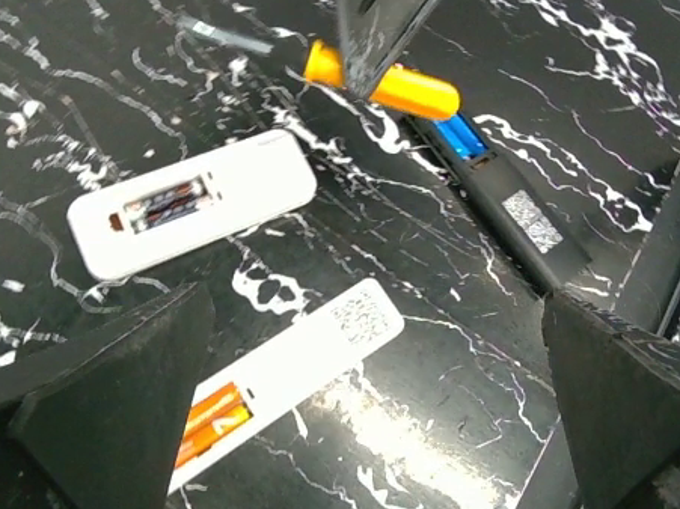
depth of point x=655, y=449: 8.7 centimetres
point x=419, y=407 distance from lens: 33.2 centimetres
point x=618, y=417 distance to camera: 10.0 centimetres
